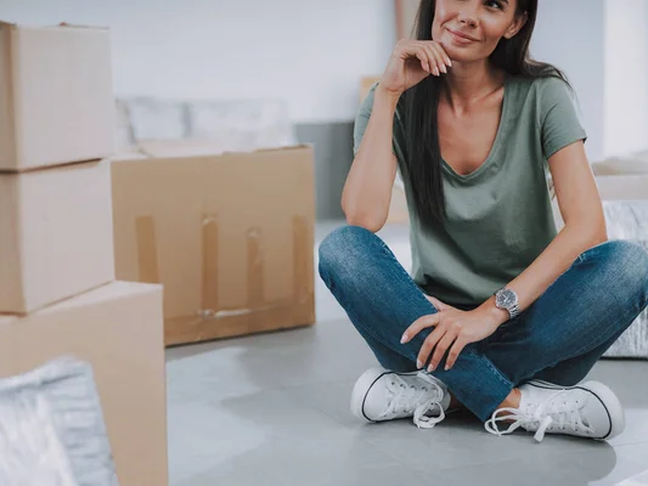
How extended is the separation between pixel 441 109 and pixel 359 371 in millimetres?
650

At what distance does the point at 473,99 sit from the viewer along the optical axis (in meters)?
1.99

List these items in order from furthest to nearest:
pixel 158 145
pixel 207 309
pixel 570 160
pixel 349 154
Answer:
pixel 349 154
pixel 158 145
pixel 207 309
pixel 570 160

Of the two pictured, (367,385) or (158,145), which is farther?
(158,145)

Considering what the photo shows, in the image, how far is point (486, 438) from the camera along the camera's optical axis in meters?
1.84

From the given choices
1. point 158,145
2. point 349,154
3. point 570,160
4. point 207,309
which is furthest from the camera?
point 349,154

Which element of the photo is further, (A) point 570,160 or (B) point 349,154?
(B) point 349,154

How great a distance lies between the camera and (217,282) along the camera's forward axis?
268 cm

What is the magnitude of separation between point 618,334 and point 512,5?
2.00 feet

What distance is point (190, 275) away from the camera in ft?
8.62

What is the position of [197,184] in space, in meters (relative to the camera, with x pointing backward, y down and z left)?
(-2.62, -0.15, 0.31)

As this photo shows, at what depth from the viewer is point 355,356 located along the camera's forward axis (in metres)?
2.48

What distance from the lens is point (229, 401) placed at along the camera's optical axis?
2128 mm

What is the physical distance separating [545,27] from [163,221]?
121 inches

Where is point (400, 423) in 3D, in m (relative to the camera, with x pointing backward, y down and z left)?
(-1.95, 0.33, -0.14)

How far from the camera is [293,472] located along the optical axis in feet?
5.55

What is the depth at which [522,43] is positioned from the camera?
195cm

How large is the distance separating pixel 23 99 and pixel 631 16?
4292 millimetres

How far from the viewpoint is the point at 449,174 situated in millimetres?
1949

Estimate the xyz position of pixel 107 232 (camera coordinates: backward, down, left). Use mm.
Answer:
(-1489, -14, 304)

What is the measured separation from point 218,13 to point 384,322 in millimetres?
3128

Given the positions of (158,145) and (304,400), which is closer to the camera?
(304,400)

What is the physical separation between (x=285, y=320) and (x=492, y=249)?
3.15 ft
